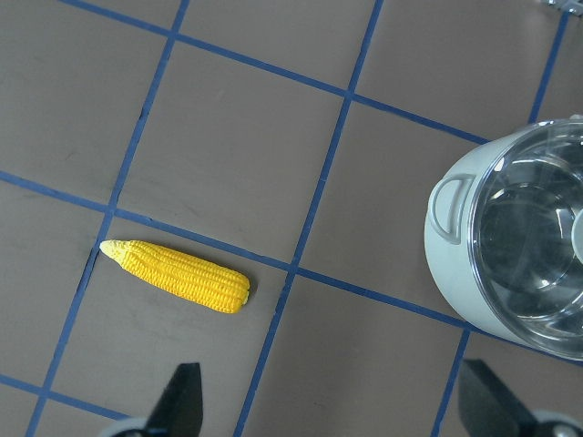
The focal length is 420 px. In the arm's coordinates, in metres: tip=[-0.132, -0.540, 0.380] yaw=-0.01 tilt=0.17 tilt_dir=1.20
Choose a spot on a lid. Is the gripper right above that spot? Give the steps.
Lid: at (526, 204)
Where the gripper would land: (286, 281)
Gap right in the image ≈ 0.292 m
Gap up in the image ≈ 0.093 m
Image right, in the arm's axes = (cos(yaw), sin(yaw)) = (cos(-0.01), sin(-0.01)) = (1.000, -0.010)
Image up, in the arm's axes = (-sin(yaw), cos(yaw)) = (0.010, 1.000)
Move = gap right × image right + gap up × image up = 0.292 × (1.000, -0.010) + 0.093 × (0.010, 1.000) = (0.293, 0.090) m
Goal = tip + move = (-0.132, -0.540) + (0.293, 0.090) = (0.161, -0.450) m
Length of the move = √(0.293² + 0.090²) = 0.307 m
Lined up (within 0.02 m)? 0.307 ≥ 0.02, so no
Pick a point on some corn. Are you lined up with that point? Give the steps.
Corn: at (217, 287)
Where the gripper would land: (286, 281)
Gap right in the image ≈ -0.081 m
Gap up in the image ≈ -0.001 m
Image right, in the arm's axes = (cos(yaw), sin(yaw)) = (cos(-0.01), sin(-0.01)) = (1.000, -0.010)
Image up, in the arm's axes = (-sin(yaw), cos(yaw)) = (0.010, 1.000)
Move = gap right × image right + gap up × image up = -0.081 × (1.000, -0.010) + (-0.001) × (0.010, 1.000) = (-0.081, 0.000) m
Goal = tip + move = (-0.132, -0.540) + (-0.081, 0.000) = (-0.213, -0.540) m
Length of the move = √((-0.081)² + 0.000²) = 0.081 m
Lined up (within 0.02 m)? 0.081 ≥ 0.02, so no
